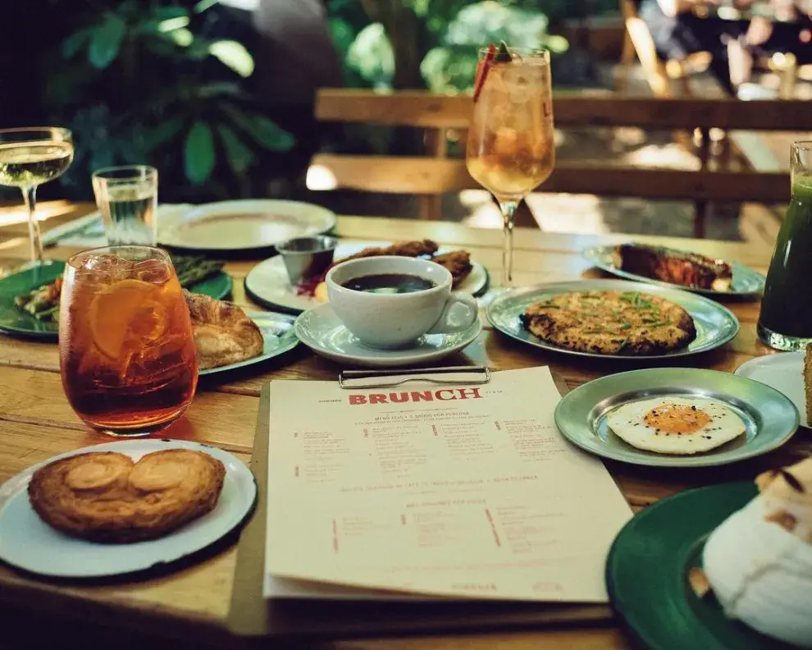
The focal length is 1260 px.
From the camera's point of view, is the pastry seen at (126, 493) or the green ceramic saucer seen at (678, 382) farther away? The green ceramic saucer
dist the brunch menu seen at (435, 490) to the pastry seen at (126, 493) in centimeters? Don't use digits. Twenty centimetres
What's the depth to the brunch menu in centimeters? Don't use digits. Eighty-two centimetres
